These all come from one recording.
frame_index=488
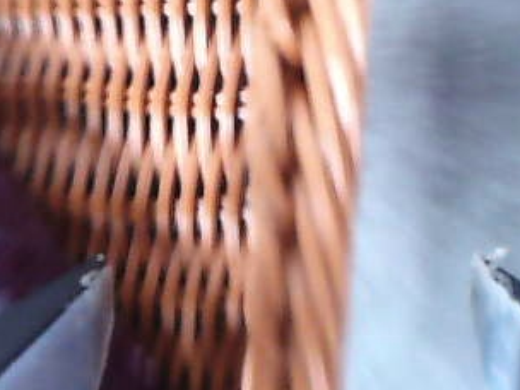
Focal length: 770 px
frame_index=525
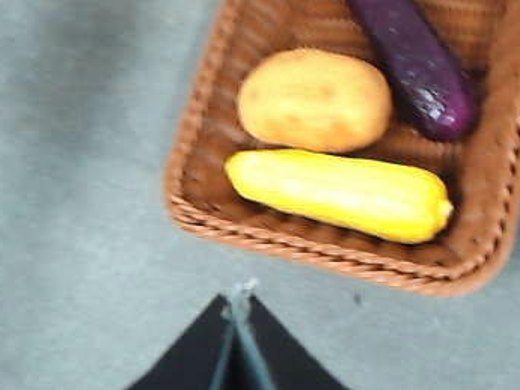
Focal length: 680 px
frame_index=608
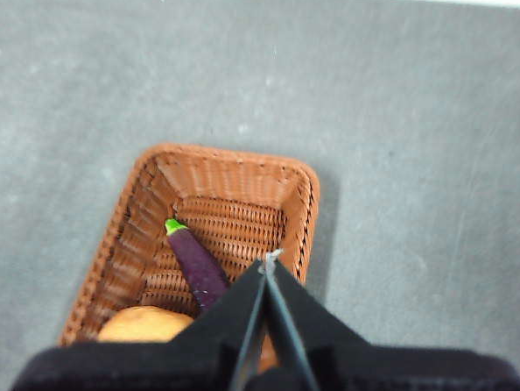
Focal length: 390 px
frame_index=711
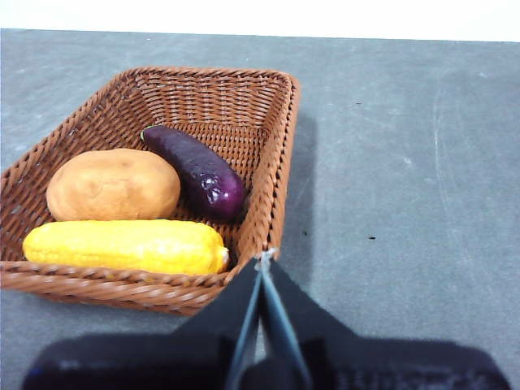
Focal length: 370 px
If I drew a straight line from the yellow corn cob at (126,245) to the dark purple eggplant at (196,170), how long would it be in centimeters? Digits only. 8.1
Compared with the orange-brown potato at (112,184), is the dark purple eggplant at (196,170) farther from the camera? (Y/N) Y
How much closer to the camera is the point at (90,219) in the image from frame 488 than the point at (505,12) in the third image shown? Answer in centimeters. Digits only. 38.2
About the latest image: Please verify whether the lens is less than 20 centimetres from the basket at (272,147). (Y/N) N
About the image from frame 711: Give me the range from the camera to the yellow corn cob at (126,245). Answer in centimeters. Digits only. 21.4
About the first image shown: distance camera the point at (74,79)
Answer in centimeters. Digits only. 16.7
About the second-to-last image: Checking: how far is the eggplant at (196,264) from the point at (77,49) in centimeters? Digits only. 40.5
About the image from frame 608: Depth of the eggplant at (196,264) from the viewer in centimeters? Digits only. 37.2
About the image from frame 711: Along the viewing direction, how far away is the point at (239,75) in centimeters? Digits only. 38.5
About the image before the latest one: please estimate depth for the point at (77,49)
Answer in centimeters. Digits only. 58.4
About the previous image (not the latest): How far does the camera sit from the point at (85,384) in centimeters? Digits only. 5.3
